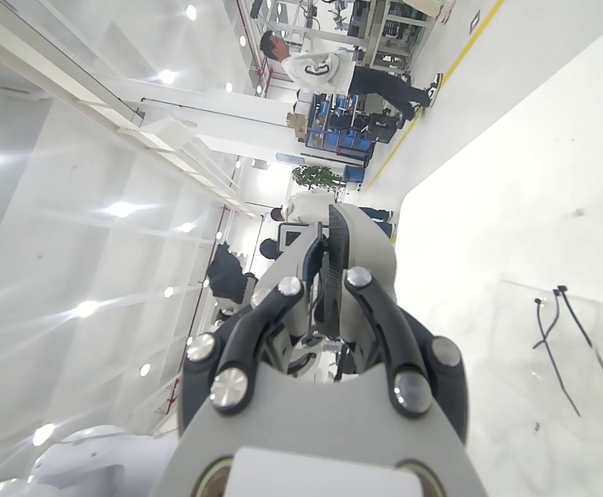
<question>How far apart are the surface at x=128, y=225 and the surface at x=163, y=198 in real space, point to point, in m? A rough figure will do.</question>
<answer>1.2 meters</answer>
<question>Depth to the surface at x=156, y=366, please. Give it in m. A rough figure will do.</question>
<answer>8.5 meters</answer>
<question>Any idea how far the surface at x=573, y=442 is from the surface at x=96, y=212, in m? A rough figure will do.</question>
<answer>8.2 meters</answer>
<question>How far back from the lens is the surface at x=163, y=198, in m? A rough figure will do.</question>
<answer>7.6 meters</answer>
